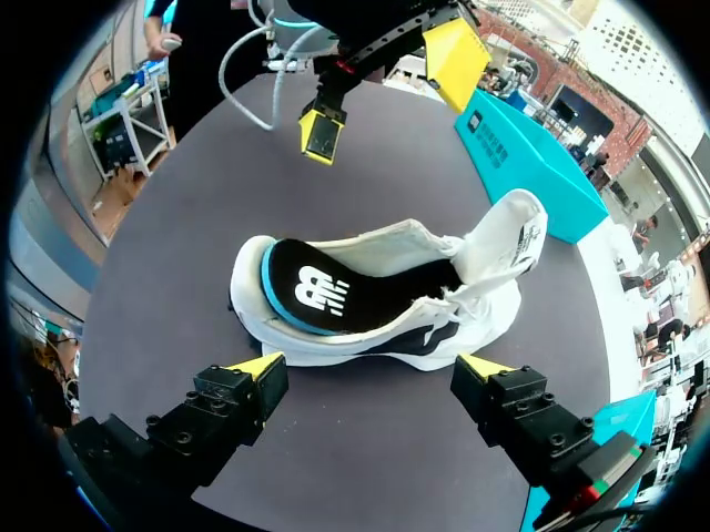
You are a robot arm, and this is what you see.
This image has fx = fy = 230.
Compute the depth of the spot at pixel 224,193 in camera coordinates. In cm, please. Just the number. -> 26.8
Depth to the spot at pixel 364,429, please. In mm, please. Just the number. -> 183
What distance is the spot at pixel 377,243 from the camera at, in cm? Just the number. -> 16.7
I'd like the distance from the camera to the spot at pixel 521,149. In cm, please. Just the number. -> 29.6
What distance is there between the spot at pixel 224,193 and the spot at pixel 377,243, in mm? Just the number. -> 250
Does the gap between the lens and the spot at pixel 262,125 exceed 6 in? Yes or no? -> yes
